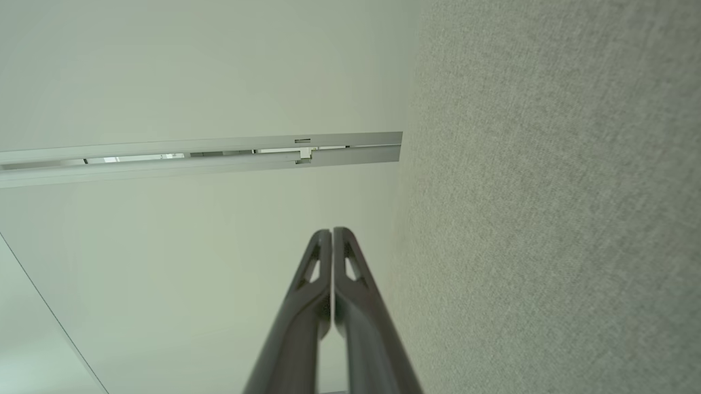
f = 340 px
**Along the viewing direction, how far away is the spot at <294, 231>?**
86.9 cm

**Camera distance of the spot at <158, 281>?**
87.8 cm

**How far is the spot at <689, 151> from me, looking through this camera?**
11.1 cm

